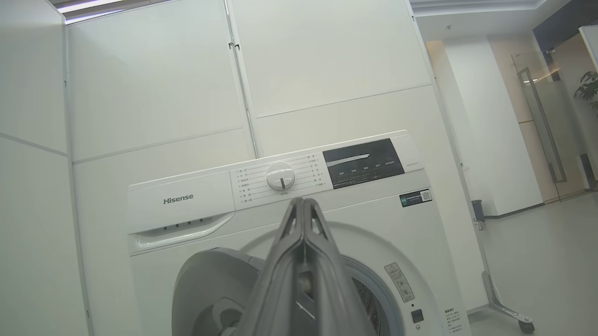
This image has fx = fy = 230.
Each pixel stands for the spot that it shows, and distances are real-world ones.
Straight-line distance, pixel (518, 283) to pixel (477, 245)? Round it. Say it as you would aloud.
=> Seventy-one centimetres.
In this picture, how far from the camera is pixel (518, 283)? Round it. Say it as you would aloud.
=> One hundred thirty-one centimetres.
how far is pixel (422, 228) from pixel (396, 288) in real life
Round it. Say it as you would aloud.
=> Eleven centimetres.
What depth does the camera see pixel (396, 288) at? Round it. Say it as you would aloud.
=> Thirty-nine centimetres.
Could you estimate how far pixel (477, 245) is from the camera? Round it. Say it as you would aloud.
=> Ninety-eight centimetres.
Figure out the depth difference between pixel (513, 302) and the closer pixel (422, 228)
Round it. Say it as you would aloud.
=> Seventy-four centimetres.
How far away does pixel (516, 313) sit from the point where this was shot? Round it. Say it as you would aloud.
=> Ninety-six centimetres.
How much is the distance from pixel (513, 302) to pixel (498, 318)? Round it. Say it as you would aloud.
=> Thirty centimetres.
